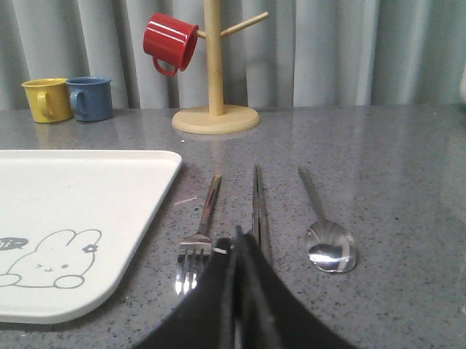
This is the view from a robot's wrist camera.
1. If someone said the spoon at (x=332, y=252) is to the right of the fork at (x=196, y=245) in this photo, would they be wrong?
no
2. If a line-scan sensor read this frame column by column starting from the left edge, which would it capture first, the fork at (x=196, y=245) or the spoon at (x=332, y=252)?
the fork
